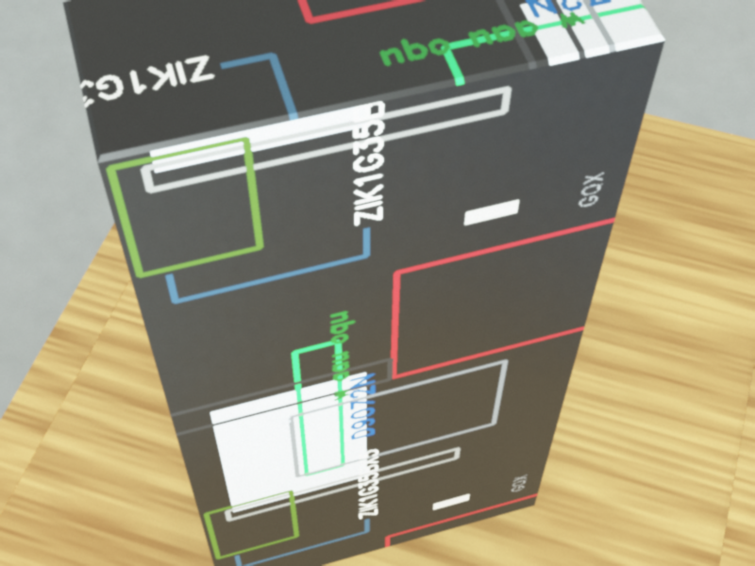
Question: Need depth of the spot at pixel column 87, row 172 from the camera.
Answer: approx. 80.5 inches

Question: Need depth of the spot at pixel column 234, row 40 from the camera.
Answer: approx. 7.8 inches

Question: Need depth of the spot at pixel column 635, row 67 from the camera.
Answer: approx. 8.0 inches

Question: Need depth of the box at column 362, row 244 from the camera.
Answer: approx. 8.7 inches

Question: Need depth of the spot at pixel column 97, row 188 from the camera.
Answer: approx. 79.7 inches

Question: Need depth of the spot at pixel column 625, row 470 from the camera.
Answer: approx. 14.3 inches

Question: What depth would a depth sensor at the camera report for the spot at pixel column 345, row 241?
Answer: approx. 8.6 inches

